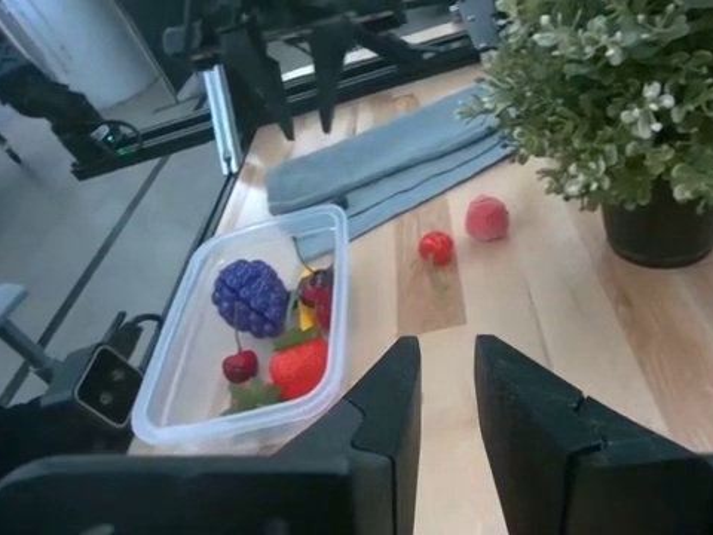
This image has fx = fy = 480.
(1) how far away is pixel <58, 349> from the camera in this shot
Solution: 198.9 centimeters
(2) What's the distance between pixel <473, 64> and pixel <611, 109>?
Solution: 43.7 centimeters
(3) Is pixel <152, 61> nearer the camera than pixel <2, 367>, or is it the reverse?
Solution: pixel <2, 367>
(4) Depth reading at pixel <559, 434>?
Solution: 6.1 centimeters
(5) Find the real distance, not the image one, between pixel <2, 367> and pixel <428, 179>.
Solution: 222.3 centimeters
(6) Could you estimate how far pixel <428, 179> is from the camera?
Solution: 43.5 centimeters
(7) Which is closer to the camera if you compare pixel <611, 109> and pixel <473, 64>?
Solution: pixel <611, 109>
